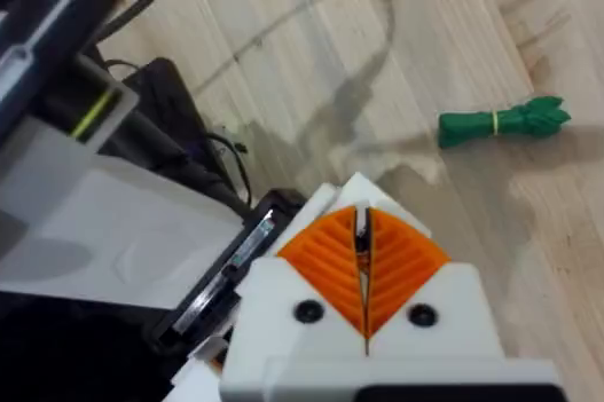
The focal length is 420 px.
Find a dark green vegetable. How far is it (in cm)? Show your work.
Pixel: (506, 121)
Endpoints: (436, 128), (567, 113)
Apparent size = √((567 − 436)² + (128 − 113)²) = 132 px
Real size ≈ 9.9 cm
Distance = focal length × real size ÷ apparent size = 420 × 9.9 ÷ 132 = 31.5 cm
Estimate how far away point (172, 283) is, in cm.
19.4
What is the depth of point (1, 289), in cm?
14.1
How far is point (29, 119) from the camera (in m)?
0.116
